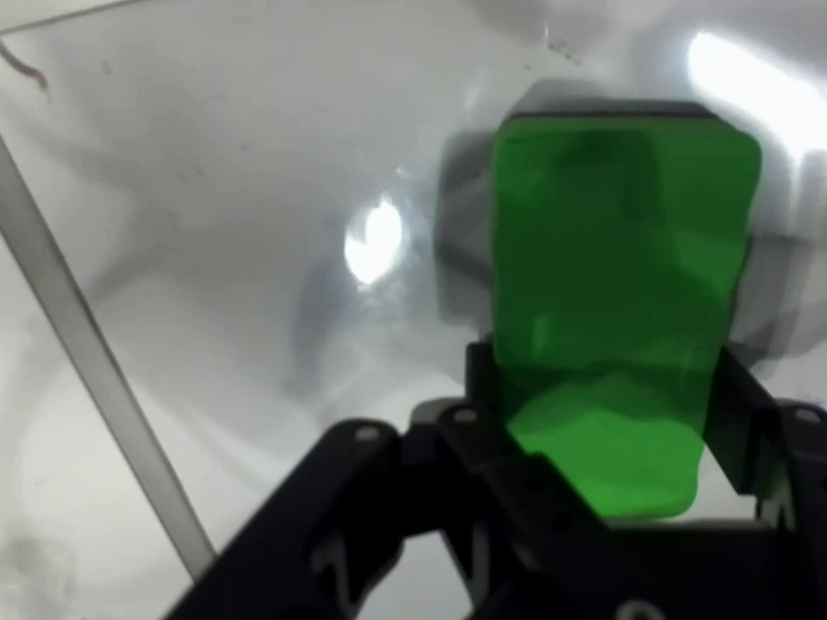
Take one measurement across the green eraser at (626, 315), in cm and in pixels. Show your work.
True size ≈ 5.4 cm
Edge pixels: (493, 309), (731, 320)
Size in the image = √((731 − 493)² + (320 − 309)²) = 238 px
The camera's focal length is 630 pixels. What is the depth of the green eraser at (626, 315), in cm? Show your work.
Depth = focal length × true size / size in the image = 630 × 5.4 / 238 = 14.3 cm
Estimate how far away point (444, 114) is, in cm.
15.3
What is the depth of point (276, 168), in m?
0.164
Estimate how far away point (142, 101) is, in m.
0.160
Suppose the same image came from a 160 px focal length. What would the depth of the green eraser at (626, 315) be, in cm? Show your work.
Depth = focal length × true size / size in the image = 160 × 5.4 / 238 = 3.6 cm
